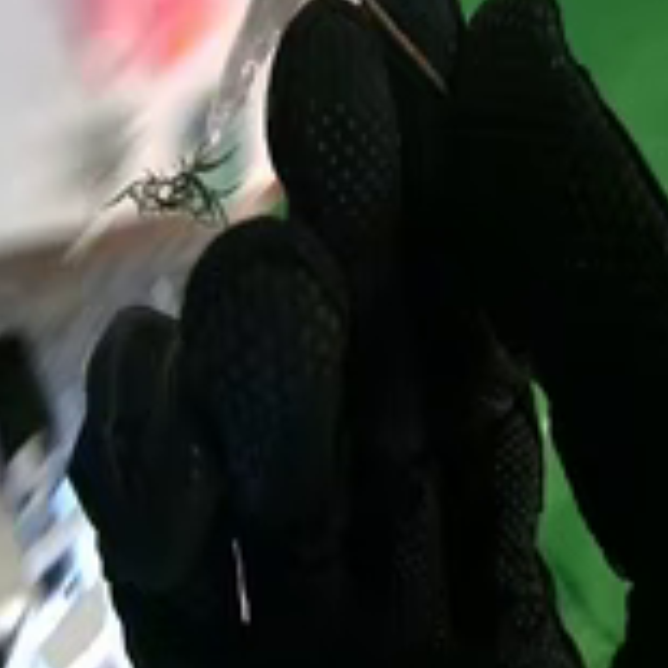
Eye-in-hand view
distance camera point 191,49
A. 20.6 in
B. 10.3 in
B
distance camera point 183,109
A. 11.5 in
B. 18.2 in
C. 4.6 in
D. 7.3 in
A
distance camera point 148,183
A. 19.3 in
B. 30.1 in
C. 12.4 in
C
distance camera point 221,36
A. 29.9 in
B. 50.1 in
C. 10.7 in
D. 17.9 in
C
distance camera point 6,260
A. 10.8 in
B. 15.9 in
A
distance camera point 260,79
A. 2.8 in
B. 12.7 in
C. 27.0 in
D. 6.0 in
B
